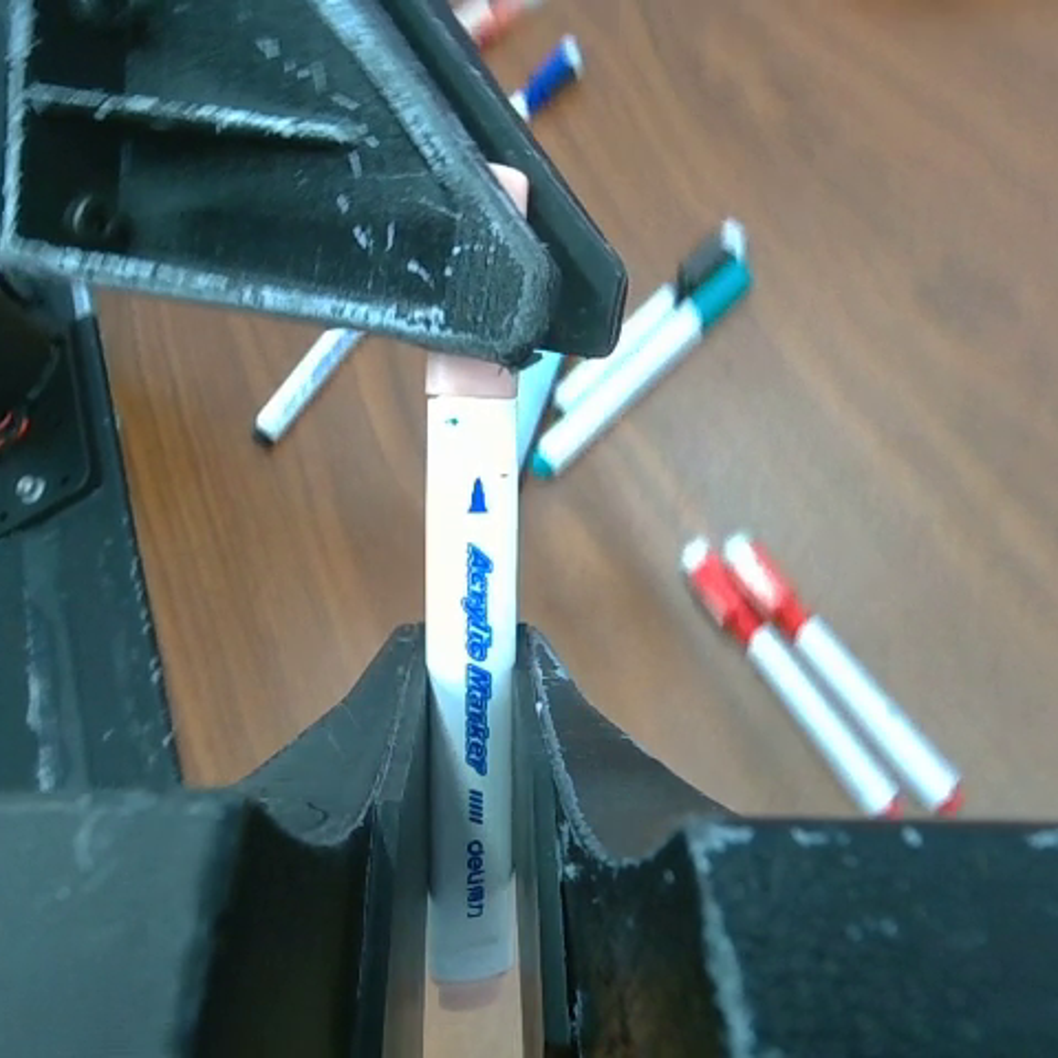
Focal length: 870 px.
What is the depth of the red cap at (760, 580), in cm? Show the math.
Physical size ≈ 4.0 cm
Endpoints: (728, 538), (797, 629)
Size in the image = √((797 - 728)² + (629 - 538)²) = 114 px
Depth = focal length × physical size / size in the image = 870 × 4.0 / 114 = 30.5 cm
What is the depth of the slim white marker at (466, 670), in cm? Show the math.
Physical size ≈ 1.2 cm
Endpoints: (428, 670), (512, 670)
Size in the image = 512 - 428 = 84 px
Depth = focal length × physical size / size in the image = 870 × 1.2 / 84 = 12.4 cm
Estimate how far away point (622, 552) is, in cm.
33.9
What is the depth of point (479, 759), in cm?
12.1
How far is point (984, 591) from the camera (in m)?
0.29
